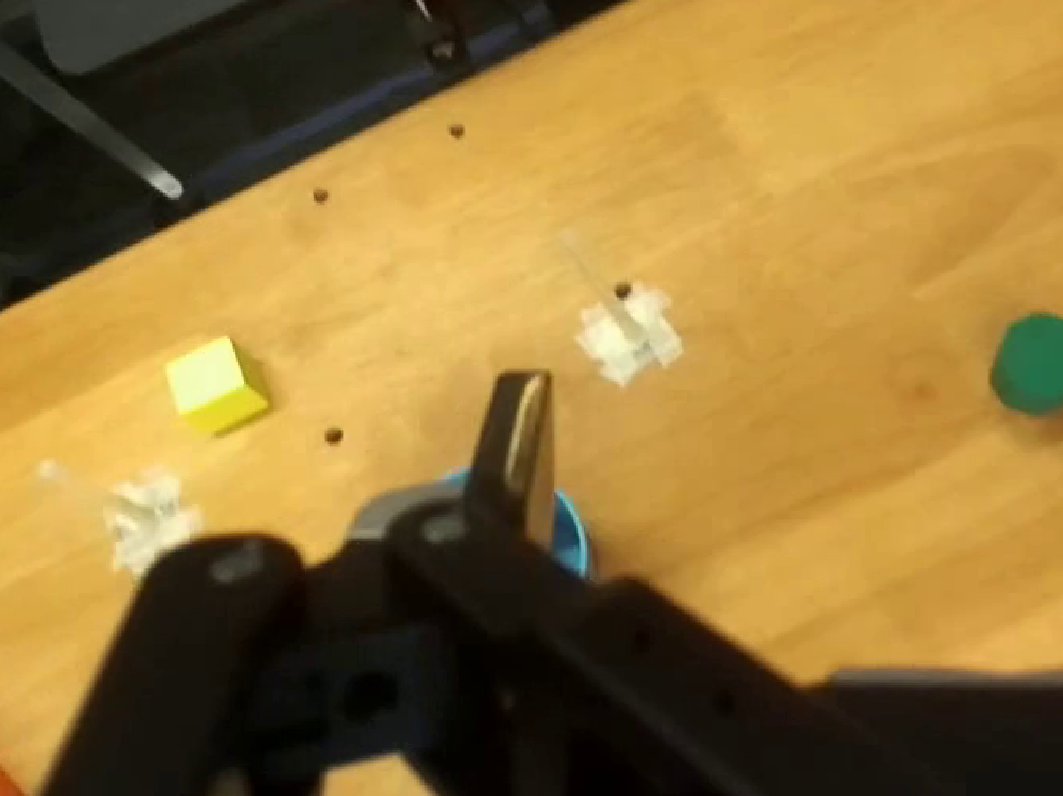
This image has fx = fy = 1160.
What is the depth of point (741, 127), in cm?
59.8
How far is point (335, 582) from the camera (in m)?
0.115
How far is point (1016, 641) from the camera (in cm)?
49.7
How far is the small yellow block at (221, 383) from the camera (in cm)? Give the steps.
Real size ~ 4.1 cm
Endpoints: (175, 407), (253, 368)
Apparent size = sqrt((253 - 175)**2 + (407 - 368)**2) = 87 px
Distance = focal length * real size / apparent size = 1160 * 4.1 / 87 = 54.7 cm
